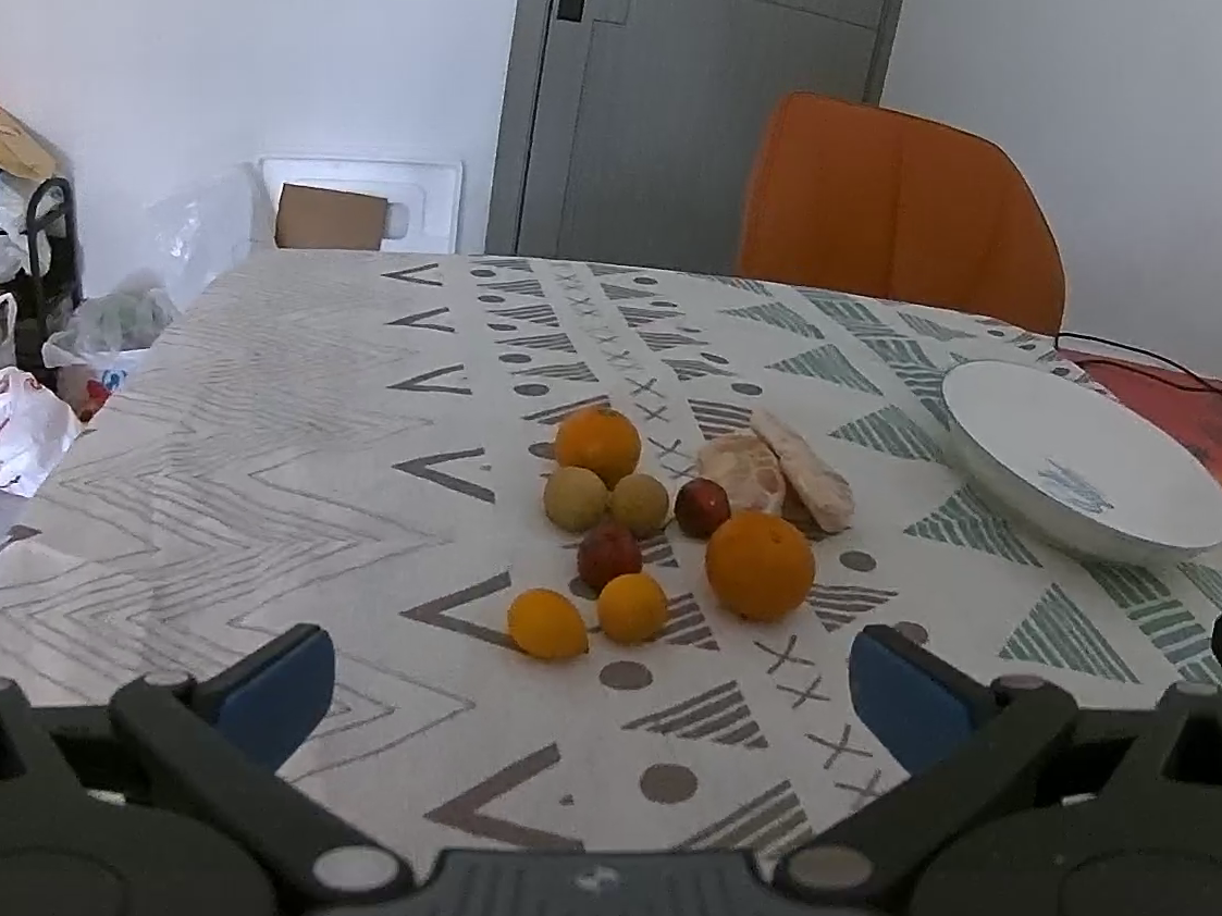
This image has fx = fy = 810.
direction to move the white plate located at (1089,472) to reach the small orange fruit located at (756,556), left or right: left
Pushing the white plate located at (1089,472) to the small orange fruit located at (756,556) moves it, in depth from the camera, closer
